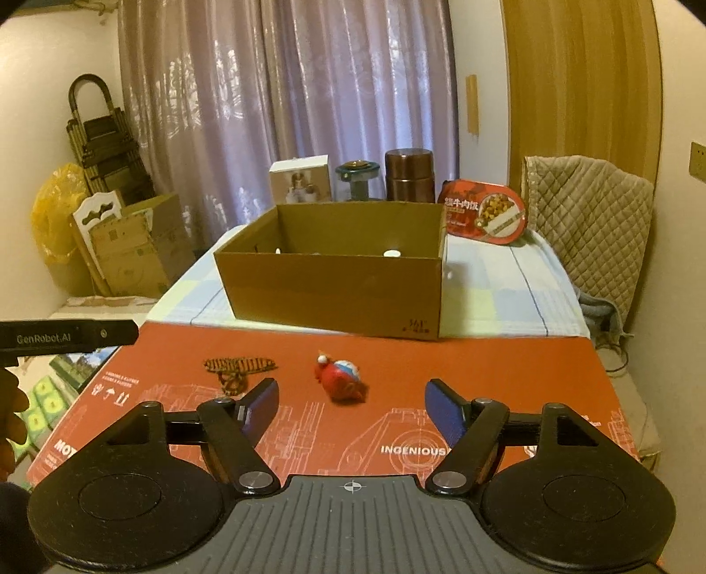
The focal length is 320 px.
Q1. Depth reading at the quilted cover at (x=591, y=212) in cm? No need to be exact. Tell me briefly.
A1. About 64 cm.

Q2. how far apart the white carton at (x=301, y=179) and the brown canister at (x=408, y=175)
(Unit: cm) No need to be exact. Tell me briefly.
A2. Around 23 cm, point to point.

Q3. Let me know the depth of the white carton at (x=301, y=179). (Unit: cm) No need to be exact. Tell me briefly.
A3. Maybe 68 cm.

